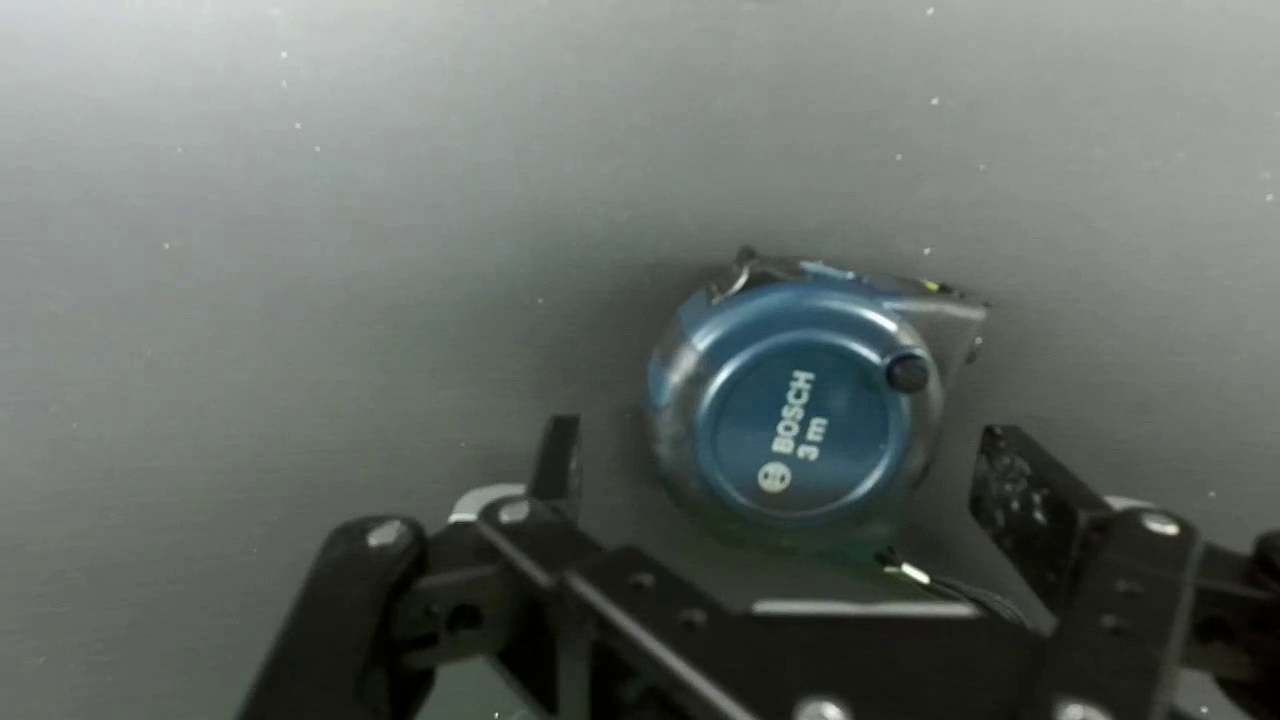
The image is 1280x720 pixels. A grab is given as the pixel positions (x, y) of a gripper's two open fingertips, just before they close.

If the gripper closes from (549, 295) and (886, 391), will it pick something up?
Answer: No

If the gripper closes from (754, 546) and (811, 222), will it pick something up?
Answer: Yes

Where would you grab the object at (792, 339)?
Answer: [[617, 347], [943, 441]]

